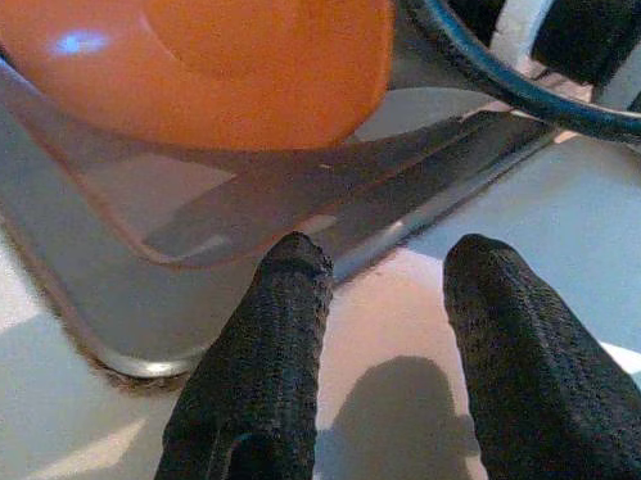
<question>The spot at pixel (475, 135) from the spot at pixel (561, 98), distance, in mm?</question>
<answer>roughly 90 mm</answer>
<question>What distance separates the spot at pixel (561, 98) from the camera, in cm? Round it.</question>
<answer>roughly 9 cm</answer>
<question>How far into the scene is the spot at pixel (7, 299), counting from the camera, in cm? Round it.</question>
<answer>roughly 13 cm</answer>
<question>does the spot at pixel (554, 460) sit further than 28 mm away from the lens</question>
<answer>yes</answer>
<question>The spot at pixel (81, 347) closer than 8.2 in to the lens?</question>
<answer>yes</answer>
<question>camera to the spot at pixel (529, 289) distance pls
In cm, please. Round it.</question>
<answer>roughly 7 cm</answer>
